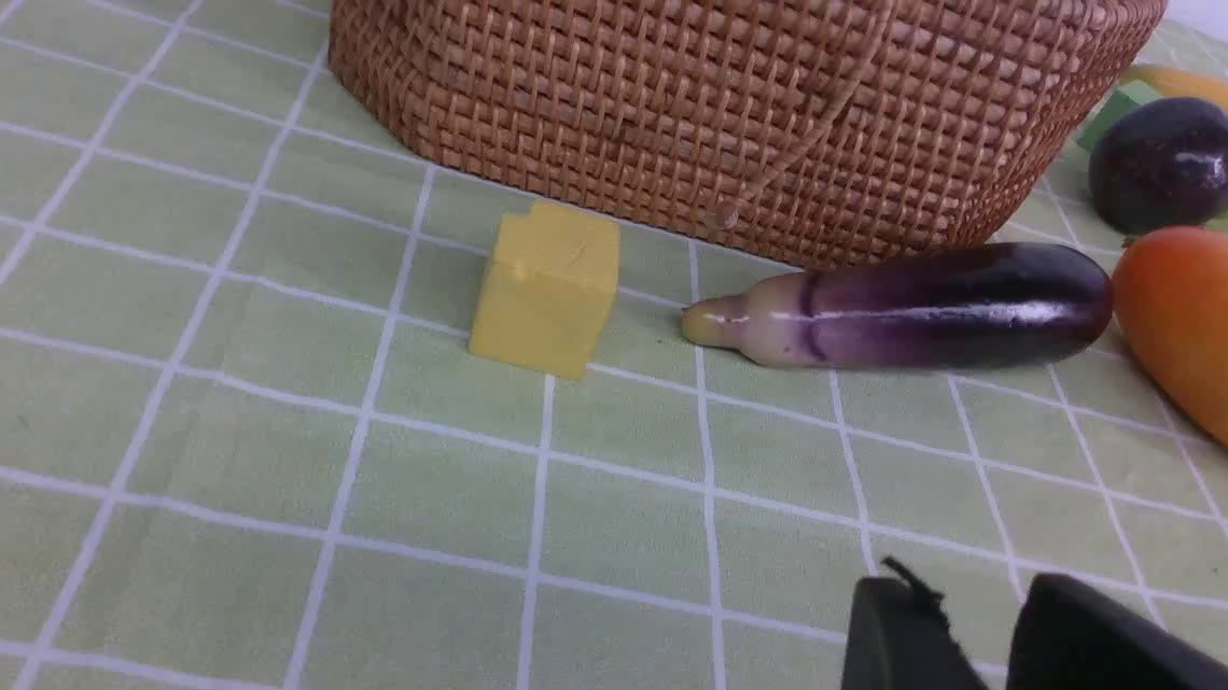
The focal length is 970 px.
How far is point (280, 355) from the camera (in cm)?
25.2
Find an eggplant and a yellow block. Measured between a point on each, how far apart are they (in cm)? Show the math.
Eggplant: pixel (920, 307), depth: about 30.4 cm
Yellow block: pixel (546, 290), depth: about 25.9 cm
Gap across the image: about 11.4 cm
Depth gap = 30.4 - 25.9 = 4.5 cm
Total distance = sqrt(gap across the image^2 + depth gap^2) = sqrt(11.4^2 + 4.5^2) = 12.3 cm
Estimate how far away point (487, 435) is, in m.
0.26
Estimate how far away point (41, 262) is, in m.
0.24
